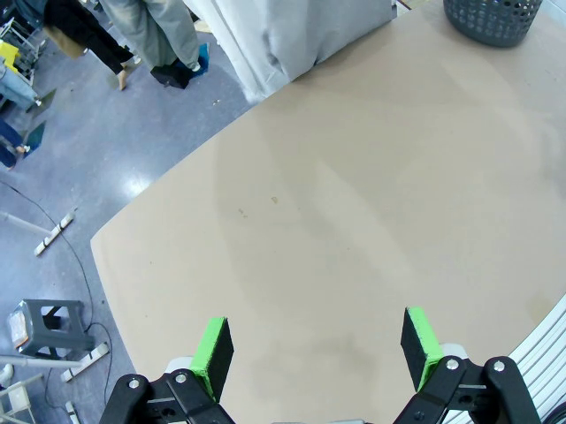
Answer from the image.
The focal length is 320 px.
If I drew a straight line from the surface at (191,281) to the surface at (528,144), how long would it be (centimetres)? 60.6 cm.
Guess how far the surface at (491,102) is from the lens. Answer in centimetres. 44.7 cm.
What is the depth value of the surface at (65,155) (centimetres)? 210.0 cm.
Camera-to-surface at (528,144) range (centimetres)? 40.8 cm.
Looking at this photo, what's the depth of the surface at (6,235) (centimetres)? 209.3 cm.
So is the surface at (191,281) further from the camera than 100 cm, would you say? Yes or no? No.
